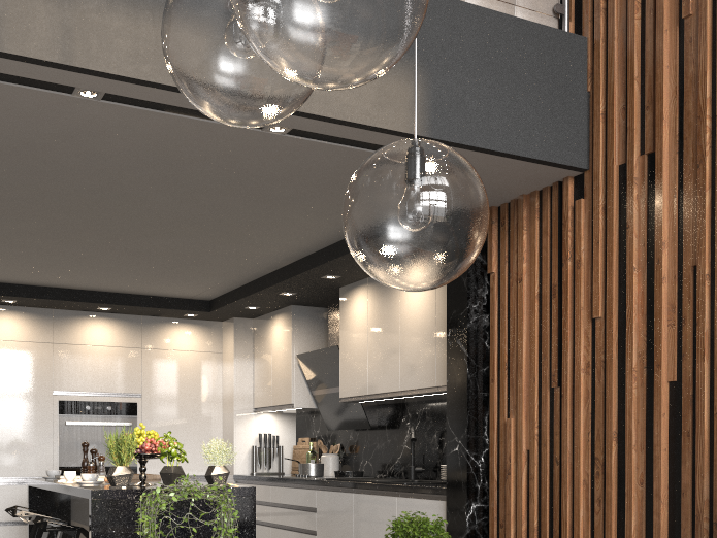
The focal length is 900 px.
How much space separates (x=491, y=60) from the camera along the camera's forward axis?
163 inches

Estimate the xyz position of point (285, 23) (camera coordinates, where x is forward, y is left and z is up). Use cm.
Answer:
(108, 8, 26)

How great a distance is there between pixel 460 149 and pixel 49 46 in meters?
1.70

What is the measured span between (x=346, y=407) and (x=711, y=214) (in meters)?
3.77

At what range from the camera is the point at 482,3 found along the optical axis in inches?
170

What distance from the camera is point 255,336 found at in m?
8.11

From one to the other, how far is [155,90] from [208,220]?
1.81 meters

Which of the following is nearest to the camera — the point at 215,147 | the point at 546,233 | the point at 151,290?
the point at 215,147

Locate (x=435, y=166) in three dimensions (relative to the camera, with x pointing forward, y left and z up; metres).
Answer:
(1.42, -0.12, 0.15)

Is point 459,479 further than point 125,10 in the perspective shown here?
Yes

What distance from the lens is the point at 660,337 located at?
3.74m

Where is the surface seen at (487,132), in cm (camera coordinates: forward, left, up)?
(408, -55, 57)

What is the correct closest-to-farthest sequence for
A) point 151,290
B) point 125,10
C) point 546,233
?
point 125,10
point 546,233
point 151,290

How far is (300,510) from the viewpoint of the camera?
21.4 ft

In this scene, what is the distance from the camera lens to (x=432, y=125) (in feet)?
12.9

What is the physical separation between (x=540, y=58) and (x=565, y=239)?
0.80 m

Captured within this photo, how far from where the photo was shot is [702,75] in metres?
3.78

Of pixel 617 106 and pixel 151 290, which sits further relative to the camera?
pixel 151 290

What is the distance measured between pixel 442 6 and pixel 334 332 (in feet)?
11.3

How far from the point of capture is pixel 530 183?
179 inches

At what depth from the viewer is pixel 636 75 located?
412cm

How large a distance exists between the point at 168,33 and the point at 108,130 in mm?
2630

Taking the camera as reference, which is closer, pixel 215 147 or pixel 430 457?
pixel 215 147
